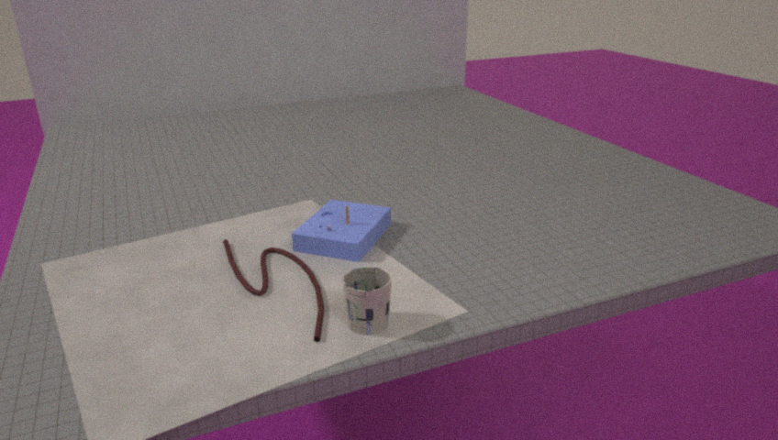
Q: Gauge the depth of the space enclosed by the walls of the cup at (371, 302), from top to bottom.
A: 2.0 in
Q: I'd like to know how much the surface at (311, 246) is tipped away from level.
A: 90°
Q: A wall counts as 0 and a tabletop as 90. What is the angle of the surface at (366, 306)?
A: 3°
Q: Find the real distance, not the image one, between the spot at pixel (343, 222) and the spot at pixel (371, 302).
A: 8.9 in
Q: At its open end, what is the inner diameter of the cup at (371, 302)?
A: 1.8 in
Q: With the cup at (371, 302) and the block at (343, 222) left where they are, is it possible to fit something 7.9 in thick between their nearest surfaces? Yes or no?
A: no
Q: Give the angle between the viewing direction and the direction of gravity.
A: 66°
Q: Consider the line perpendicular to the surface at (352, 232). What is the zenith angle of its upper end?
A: 0°
